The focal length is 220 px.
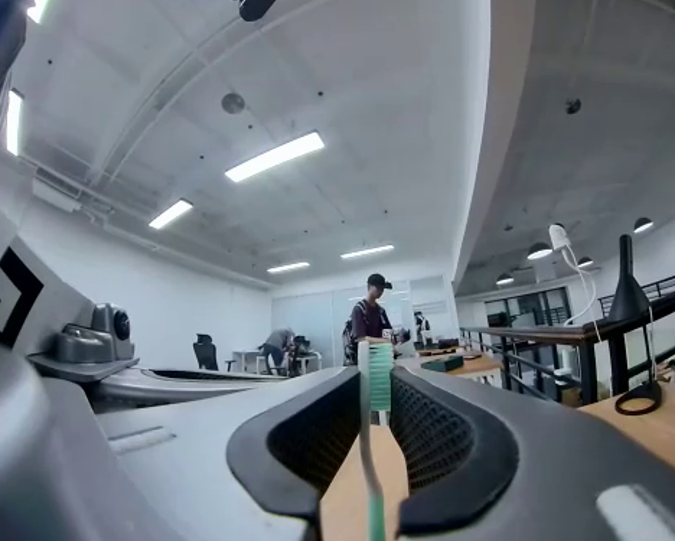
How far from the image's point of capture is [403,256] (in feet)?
16.61

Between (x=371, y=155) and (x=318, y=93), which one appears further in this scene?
(x=371, y=155)

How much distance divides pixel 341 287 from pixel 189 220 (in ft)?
12.38

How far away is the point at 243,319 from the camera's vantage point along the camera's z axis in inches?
220.69

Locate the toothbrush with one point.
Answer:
(377, 527)

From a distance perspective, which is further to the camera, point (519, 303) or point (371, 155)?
point (519, 303)

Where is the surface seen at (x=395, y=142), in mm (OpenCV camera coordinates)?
(733, -1708, 2537)

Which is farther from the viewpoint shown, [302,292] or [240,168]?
[302,292]

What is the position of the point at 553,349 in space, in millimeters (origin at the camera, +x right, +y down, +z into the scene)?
(5817, 2356, 4113)

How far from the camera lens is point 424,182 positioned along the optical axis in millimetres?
3280

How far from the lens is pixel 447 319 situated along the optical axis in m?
4.30

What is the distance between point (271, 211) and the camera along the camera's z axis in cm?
413.4

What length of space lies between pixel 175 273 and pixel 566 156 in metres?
7.79

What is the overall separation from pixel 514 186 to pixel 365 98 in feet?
9.51

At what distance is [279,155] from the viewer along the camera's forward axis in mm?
1885

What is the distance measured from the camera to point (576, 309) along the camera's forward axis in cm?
322.9

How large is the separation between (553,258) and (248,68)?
6714 mm

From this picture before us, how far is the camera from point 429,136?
2.38m
